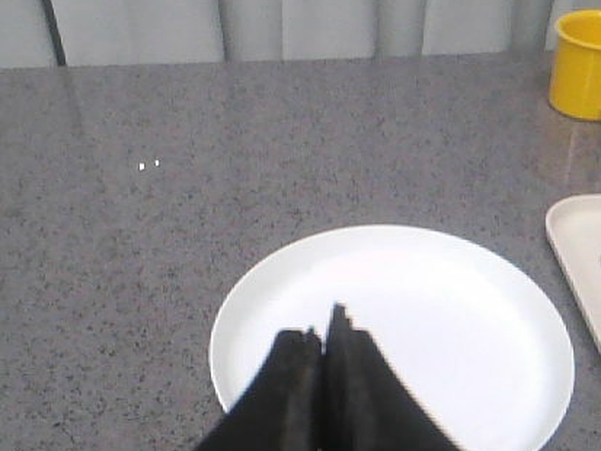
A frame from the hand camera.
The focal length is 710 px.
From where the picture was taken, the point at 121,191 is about 52 centimetres away.
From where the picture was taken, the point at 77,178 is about 54 centimetres away.
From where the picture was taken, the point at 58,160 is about 56 centimetres away.
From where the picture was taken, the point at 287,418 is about 9 centimetres away.
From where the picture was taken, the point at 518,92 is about 61 centimetres away.
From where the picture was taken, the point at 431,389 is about 37 centimetres away.
